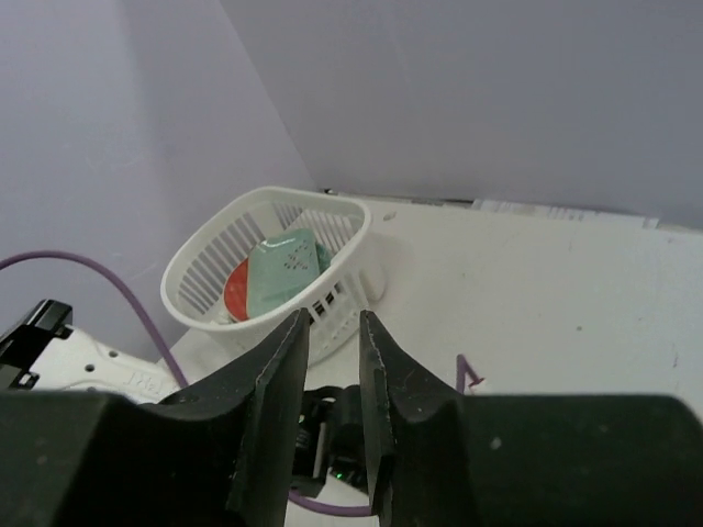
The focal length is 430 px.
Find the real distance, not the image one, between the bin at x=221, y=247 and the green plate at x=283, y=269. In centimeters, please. Roughly 19 centimeters in a straight line.
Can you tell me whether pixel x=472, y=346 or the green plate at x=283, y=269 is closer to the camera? Pixel x=472, y=346 is nearer.
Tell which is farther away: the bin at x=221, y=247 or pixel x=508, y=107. It's the bin at x=221, y=247.
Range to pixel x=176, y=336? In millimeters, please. Somewhere near 962 millimeters.
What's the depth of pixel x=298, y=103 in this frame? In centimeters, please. It's about 99 centimeters away.
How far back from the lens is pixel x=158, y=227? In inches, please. Roughly 35 inches from the viewpoint.
